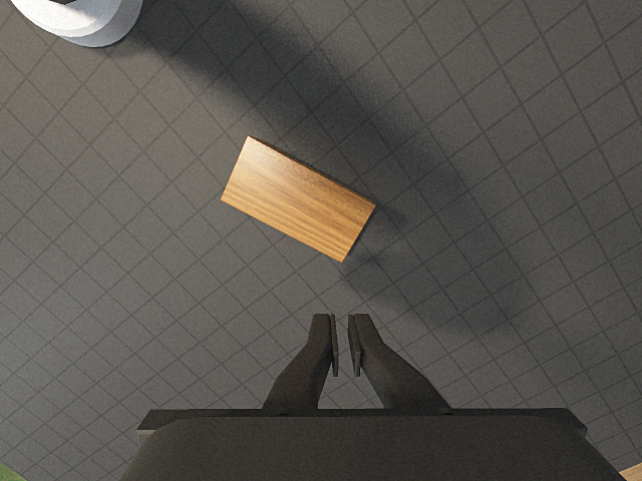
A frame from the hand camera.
<question>Find the distance between pixel x=228, y=246 and the camera. Use cm. Round it. Spell it out.</question>
<answer>Twenty-four centimetres.</answer>
<question>Estimate depth: the block seen at x=296, y=199. Use cm. Round it. Spell it out.</question>
<answer>Twenty centimetres.</answer>
<question>what depth is pixel x=308, y=311 at
Use cm. Round it. Spell it out.</question>
<answer>Twenty-six centimetres.</answer>
<question>What's the depth to pixel x=69, y=427 in cm? Round it. Spell it out.</question>
<answer>Thirty-one centimetres.</answer>
<question>Is the separation between pixel x=484, y=165 and the camera under 40 centimetres? (Y/N)</question>
<answer>Y.</answer>
<question>Is the camera more than 50 centimetres away from pixel x=487, y=332? (Y/N)</question>
<answer>N.</answer>
<question>How much distance lies between the block seen at x=296, y=199 and pixel x=149, y=279, point to point in cm? Round it. Spell it out.</question>
<answer>Seventeen centimetres.</answer>
<question>Pixel x=103, y=476 and pixel x=149, y=279: which one is nearer to the camera?</question>
<answer>Pixel x=149, y=279.</answer>
